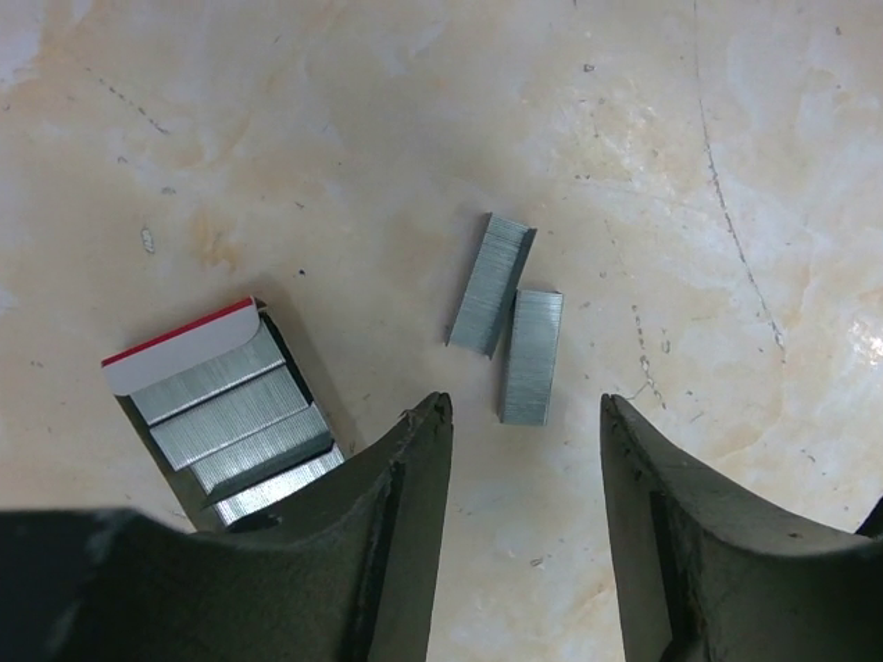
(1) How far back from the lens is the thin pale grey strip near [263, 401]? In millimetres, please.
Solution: 147 millimetres
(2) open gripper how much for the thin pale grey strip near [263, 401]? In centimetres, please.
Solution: 1 centimetre
